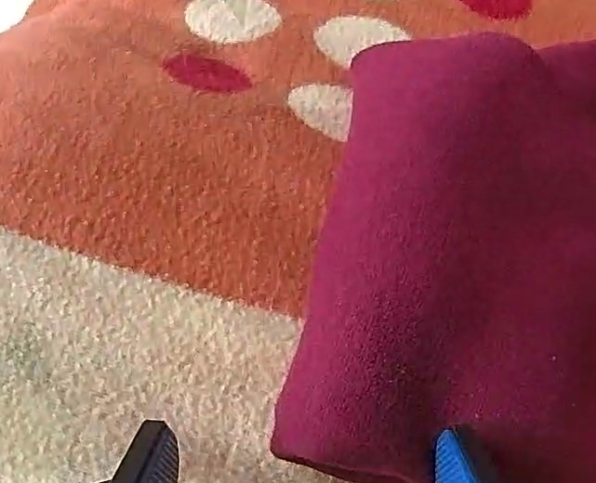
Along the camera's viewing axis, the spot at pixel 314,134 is 194mm out.
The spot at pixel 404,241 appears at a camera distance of 135mm.
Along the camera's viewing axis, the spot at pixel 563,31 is 216mm out.
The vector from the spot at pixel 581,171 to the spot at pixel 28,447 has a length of 171mm.
